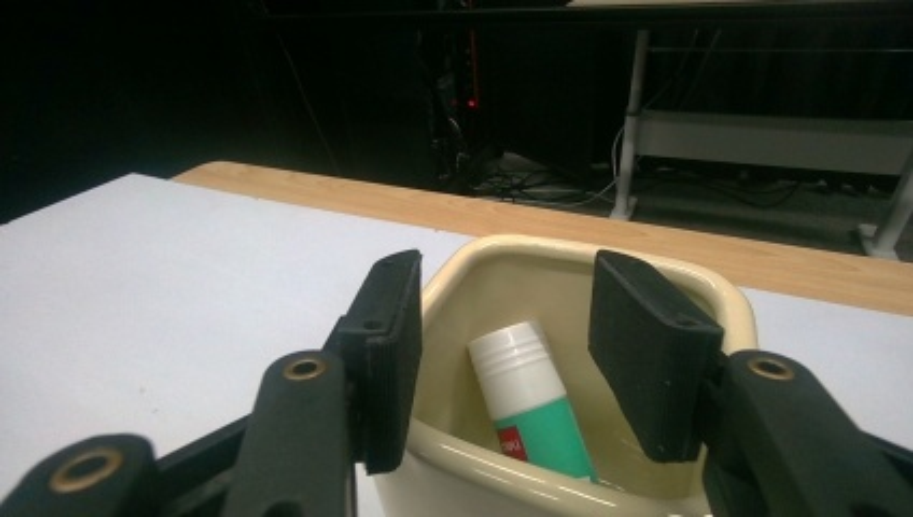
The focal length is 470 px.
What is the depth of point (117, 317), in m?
0.306
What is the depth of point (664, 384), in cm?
7.2
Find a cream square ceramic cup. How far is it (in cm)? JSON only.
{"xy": [515, 278], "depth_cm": 14.9}
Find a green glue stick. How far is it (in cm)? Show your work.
Position in the image: (530, 412)
Edges: (495, 424), (566, 398)
Size in the image = sqrt((566 - 495)^2 + (424 - 398)^2) = 76 px
True size: about 2.2 cm
Depth = focal length * true size / size in the image = 470 * 2.2 / 76 = 13.6 cm
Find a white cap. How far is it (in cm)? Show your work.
Position in the image: (511, 360)
Edges: (503, 331), (529, 408)
Size in the image = sqrt((529 - 503)^2 + (408 - 331)^2) = 81 px
True size: about 2.4 cm
Depth = focal length * true size / size in the image = 470 * 2.4 / 81 = 13.9 cm
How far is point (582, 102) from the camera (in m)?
1.601
